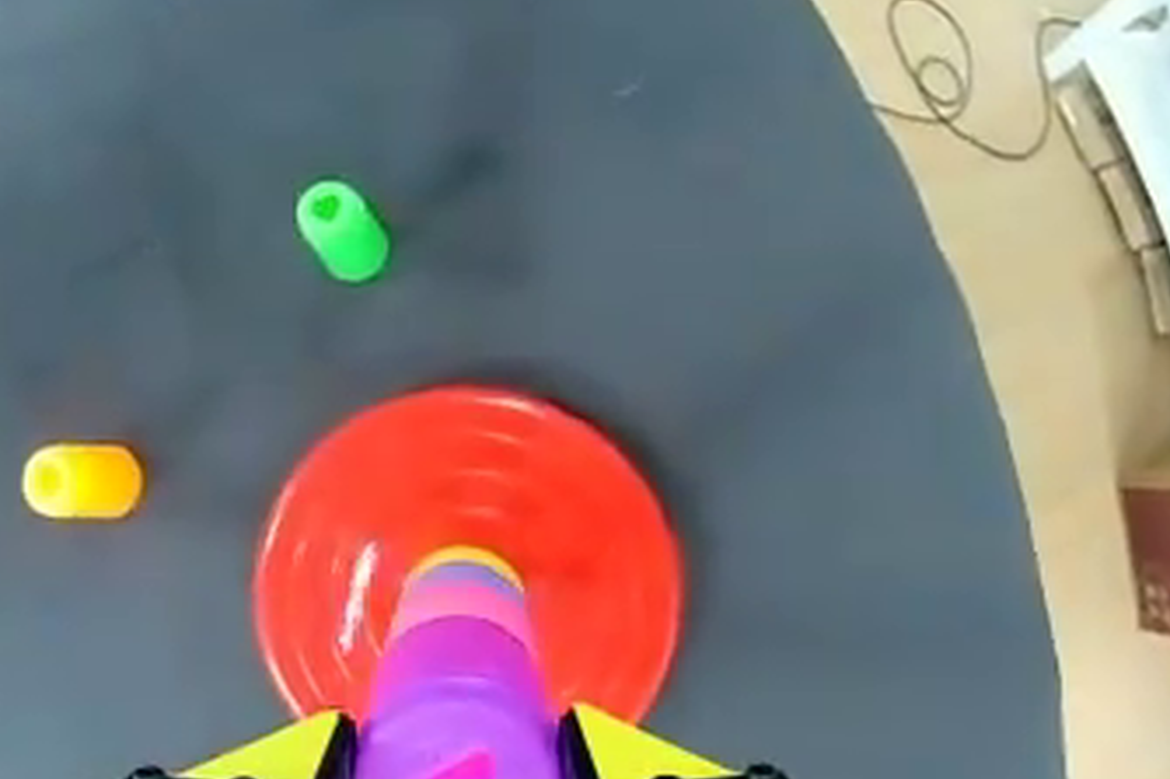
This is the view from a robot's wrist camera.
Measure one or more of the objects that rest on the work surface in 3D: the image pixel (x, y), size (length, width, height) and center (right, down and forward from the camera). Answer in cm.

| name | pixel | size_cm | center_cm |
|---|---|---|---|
| green plastic cup | [344, 232] | [2.8, 2.8, 5.0] | [-8.9, -6.1, 27.4] |
| yellow plastic cup | [57, 480] | [3.2, 3.1, 5.4] | [-20.1, 3.6, 25.5] |

